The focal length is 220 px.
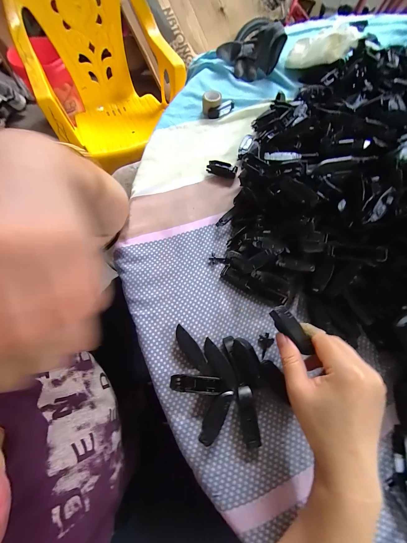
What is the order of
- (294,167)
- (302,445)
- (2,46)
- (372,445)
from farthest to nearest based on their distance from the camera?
(2,46)
(294,167)
(302,445)
(372,445)

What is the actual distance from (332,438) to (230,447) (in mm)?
109

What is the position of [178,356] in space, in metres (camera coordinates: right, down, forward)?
(-0.030, 0.101, 0.262)

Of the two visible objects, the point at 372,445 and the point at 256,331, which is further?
the point at 256,331

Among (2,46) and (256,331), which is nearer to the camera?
(256,331)

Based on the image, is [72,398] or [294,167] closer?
[72,398]

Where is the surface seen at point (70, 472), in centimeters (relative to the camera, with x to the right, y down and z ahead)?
(-12.1, 18.3, 20.2)

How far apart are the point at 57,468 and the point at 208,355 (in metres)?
0.166

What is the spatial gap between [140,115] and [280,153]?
3.692 ft

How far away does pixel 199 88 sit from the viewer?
449 millimetres

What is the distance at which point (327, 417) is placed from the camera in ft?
0.571

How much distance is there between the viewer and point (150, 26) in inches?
37.65

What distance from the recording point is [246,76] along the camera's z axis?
45.7 cm

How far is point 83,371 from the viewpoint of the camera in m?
0.268

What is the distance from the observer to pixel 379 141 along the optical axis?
270mm

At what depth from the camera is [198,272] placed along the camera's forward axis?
30.1cm

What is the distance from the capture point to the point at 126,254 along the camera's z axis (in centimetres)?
31.0

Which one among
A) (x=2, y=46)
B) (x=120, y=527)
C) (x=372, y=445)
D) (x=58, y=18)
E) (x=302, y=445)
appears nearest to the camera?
(x=372, y=445)

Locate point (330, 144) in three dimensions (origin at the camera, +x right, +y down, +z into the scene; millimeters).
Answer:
(167, -167, 292)

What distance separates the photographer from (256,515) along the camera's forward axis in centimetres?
21.2

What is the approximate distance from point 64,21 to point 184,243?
1.340 meters

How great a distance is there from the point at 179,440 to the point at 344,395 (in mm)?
171

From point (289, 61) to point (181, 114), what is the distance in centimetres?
25.3
